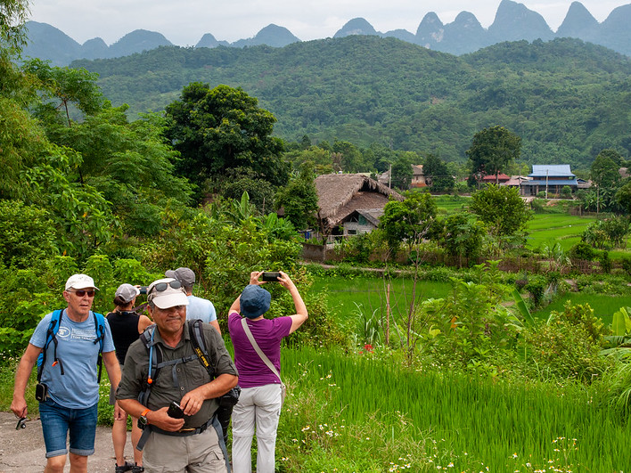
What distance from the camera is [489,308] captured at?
27.0 feet

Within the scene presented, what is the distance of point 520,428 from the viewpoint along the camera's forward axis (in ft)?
15.5

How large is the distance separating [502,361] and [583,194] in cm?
5611

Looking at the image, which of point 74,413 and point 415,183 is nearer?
point 74,413

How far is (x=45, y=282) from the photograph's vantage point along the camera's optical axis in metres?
7.80

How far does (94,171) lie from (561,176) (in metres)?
64.6

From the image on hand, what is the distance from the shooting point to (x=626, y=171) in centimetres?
6983

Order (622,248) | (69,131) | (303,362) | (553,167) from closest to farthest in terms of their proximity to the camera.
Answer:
(303,362) → (69,131) → (622,248) → (553,167)

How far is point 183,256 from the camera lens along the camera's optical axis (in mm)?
9498

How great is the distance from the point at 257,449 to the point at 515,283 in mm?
18527

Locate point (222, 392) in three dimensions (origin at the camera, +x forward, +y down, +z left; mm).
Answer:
(3261, 830, 495)

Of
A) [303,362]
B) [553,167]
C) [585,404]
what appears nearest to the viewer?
[585,404]

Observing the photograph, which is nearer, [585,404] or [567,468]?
[567,468]

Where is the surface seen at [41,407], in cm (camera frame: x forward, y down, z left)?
(383, 107, 171)

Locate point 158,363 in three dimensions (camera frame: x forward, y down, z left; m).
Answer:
(3.17, 0.66, 0.81)

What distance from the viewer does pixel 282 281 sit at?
4.39 m

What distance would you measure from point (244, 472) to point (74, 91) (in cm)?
2088

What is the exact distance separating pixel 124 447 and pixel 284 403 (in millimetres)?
1276

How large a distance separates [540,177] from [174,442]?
7603 cm

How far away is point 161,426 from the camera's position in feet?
10.3

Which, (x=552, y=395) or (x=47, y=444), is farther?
(x=552, y=395)

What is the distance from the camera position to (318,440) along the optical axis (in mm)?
4508

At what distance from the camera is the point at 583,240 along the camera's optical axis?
1289 inches
